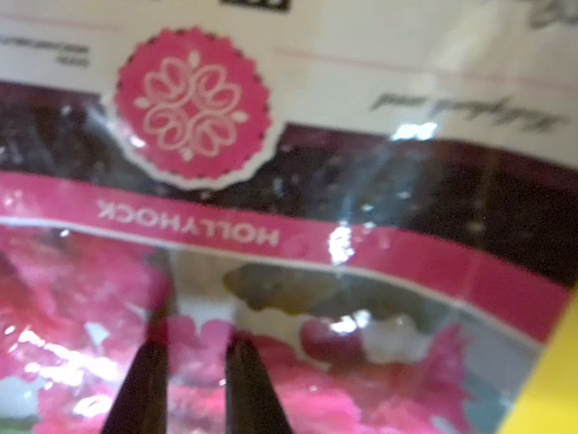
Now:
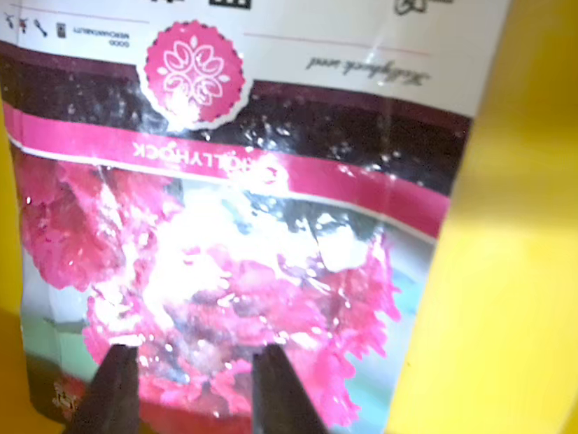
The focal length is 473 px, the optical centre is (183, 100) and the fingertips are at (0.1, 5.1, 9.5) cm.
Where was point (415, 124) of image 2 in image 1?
[532, 187]
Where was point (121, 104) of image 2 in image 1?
[78, 149]
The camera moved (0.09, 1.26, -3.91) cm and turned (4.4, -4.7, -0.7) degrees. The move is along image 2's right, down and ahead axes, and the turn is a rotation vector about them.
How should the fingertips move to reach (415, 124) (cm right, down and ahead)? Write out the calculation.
Match in image 1: (532, 187)
Lens distortion: small
With the camera's turn undone = (532, 187) rotated by (-4.4, 4.7, 0.7) degrees = (602, 238)
Parallax in x = 602 - 415 = 187 px
Pixels from centre = 602 - 183 = 419 px
Depth = (focal length · move right - pixels from centre · move ahead) / parallax = (473 · 0.09 - 419 · (-3.91)) / 187 = (42.57 - (-1638.29)) / 187 = 1680.86 / 187 = 9.0 cm
Right of the camera = (x - centre x) · depth / focal length = (415 - 183) · 9.0 / 473 = 4.4 cm
Down from the camera = (y - centre y) · depth / focal length = (124 - 100) · 9.0 / 473 = 0.5 cm
From the fingertips = (right, down, depth) - fingertips = (4.4, 0.5, 9.0) - (0.1, 5.1, 9.5) = (4.3, -4.6, -0.5) cm
Between the fingers? no
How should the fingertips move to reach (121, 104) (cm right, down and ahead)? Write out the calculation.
Match in image 1: (78, 149)
Lens distortion: small
With the camera's turn undone = (78, 149) rotated by (-4.4, 4.7, 0.7) degrees = (116, 184)
Parallax in y = 184 - 104 = 80 px
Pixels from centre = 184 - 100 = 84 px
Depth = (focal length · move down - pixels from centre · move ahead) / parallax = (473 · 1.26 - 84 · (-3.91)) / 80 = (595.98 - (-328.44)) / 80 = 924.42 / 80 = 11.6 cm
Right of the camera = (x - centre x) · depth / focal length = (121 - 183) · 11.6 / 473 = -1.5 cm
Down from the camera = (y - centre y) · depth / focal length = (104 - 100) · 11.6 / 473 = 0.1 cm
From the fingertips = (right, down, depth) - fingertips = (-1.5, 0.1, 11.6) - (0.1, 5.1, 9.5) = (-1.6, -5.0, 2.1) cm
Between the fingers? no
